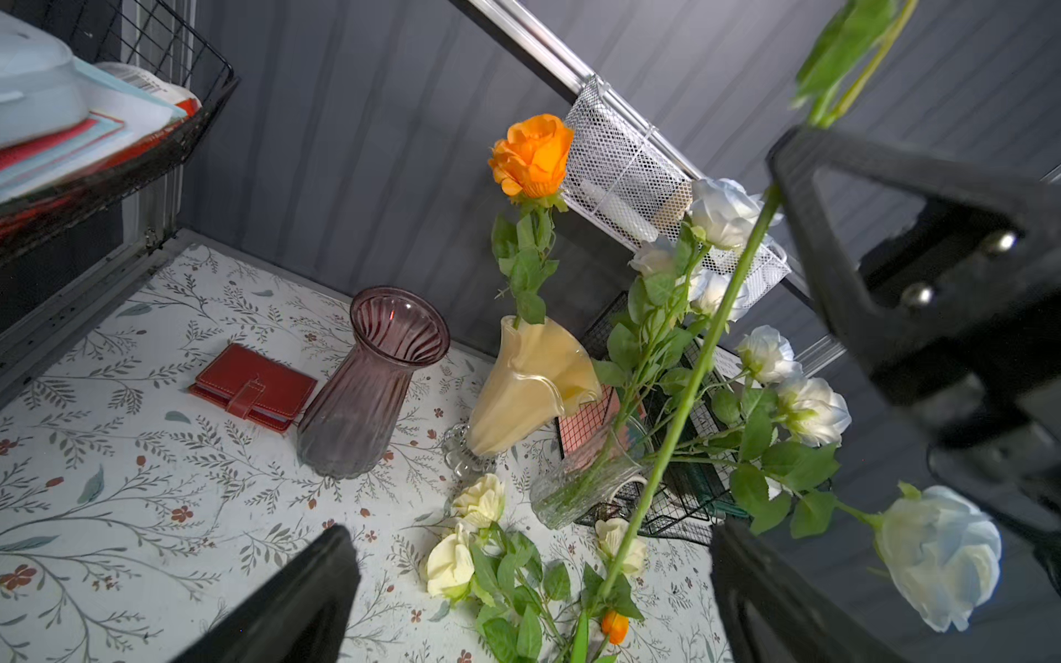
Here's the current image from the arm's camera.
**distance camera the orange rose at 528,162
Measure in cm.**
Roughly 31.8 centimetres

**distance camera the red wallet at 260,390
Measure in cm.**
Roughly 43.0 centimetres

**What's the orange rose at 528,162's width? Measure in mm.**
Roughly 65 millimetres

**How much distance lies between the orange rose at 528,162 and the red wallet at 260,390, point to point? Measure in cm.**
Roughly 38.6 centimetres

